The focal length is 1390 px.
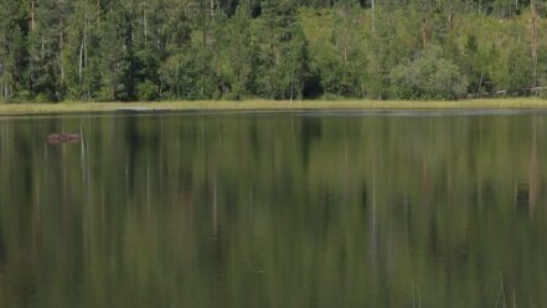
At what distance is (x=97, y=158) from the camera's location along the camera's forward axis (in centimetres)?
5316

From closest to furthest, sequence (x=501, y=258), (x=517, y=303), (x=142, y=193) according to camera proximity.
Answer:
(x=517, y=303)
(x=501, y=258)
(x=142, y=193)

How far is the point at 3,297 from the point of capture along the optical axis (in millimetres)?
22409

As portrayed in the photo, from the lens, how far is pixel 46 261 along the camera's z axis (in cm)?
2668

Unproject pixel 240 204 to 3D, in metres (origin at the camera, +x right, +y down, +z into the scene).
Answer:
(-0.86, 1.30, 36.00)

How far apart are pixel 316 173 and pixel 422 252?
60.5 ft

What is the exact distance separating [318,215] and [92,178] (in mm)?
12668

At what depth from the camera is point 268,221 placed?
32.2 metres

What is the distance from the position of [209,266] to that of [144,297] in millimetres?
3379

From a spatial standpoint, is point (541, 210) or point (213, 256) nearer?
point (213, 256)

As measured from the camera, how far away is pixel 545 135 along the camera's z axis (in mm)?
66966

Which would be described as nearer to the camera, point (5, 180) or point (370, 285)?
point (370, 285)

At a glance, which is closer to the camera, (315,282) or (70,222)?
(315,282)

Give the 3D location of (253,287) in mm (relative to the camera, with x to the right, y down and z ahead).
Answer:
(-328, 2193, 22862)

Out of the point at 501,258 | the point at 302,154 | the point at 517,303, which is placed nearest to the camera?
the point at 517,303

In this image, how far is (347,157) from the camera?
5228 centimetres

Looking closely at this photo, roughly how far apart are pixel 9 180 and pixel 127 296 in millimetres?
22447

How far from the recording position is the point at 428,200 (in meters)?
36.4

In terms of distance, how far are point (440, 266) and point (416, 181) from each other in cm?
1681

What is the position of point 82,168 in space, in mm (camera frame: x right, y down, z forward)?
(-6486, 507, 48260)

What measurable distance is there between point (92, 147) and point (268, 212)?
27.9 metres

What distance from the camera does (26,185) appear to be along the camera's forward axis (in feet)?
139

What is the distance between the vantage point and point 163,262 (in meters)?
26.1
